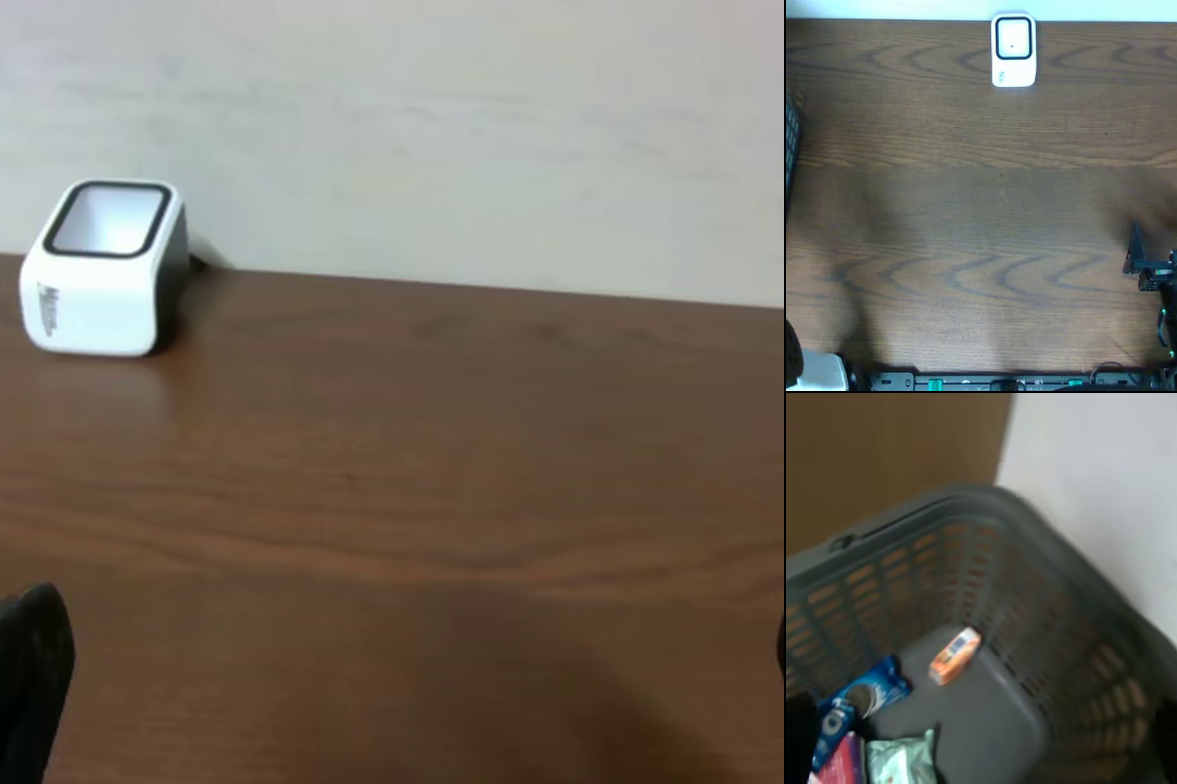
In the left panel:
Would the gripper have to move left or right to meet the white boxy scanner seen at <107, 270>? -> left
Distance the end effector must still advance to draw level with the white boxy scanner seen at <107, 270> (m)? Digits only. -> 0.36
